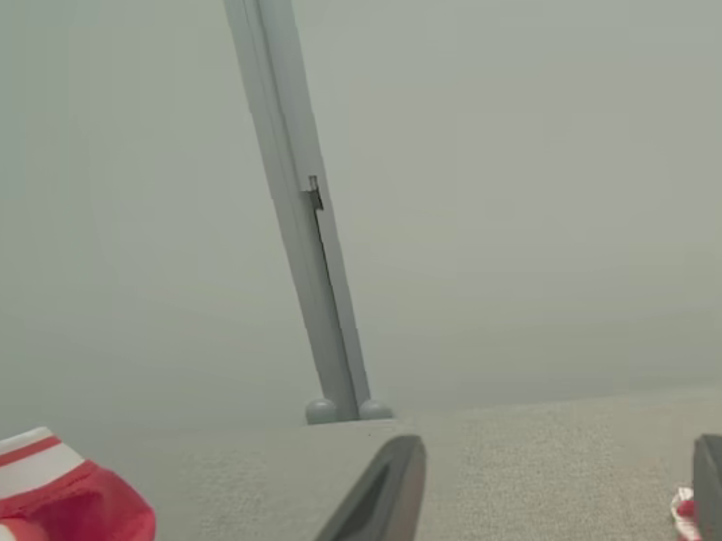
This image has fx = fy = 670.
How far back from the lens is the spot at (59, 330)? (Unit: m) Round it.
Around 0.87 meters.
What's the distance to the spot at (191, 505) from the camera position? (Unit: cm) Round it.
42 centimeters or so.
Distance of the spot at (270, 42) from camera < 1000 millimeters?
Yes
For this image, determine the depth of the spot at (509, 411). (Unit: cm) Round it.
Somewhere near 47 centimeters.
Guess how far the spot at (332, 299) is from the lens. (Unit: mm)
Maybe 803 millimeters.
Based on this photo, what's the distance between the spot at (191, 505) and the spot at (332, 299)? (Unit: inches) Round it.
Roughly 16 inches.
